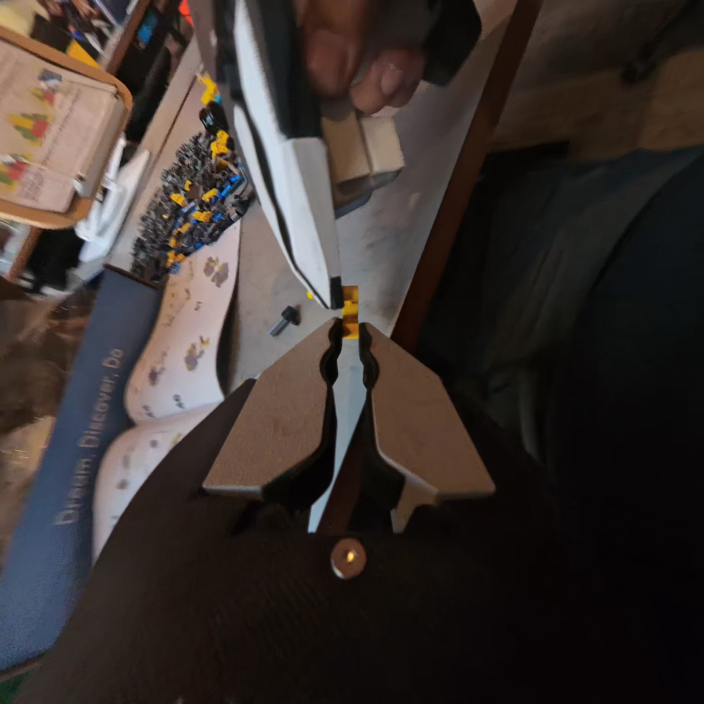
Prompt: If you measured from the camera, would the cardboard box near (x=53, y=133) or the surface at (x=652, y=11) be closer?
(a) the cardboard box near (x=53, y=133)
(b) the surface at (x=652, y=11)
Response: (a) the cardboard box near (x=53, y=133)

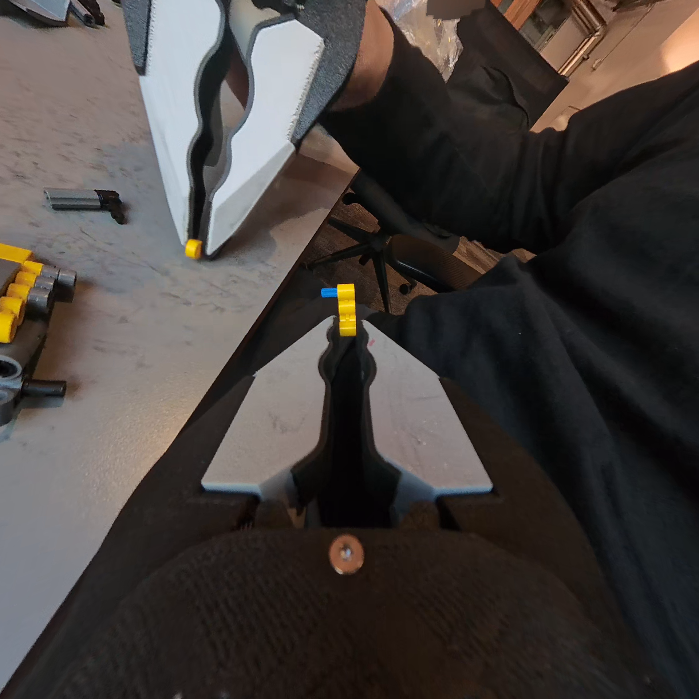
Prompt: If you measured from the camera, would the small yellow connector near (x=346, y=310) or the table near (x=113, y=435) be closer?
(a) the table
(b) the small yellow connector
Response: (a) the table

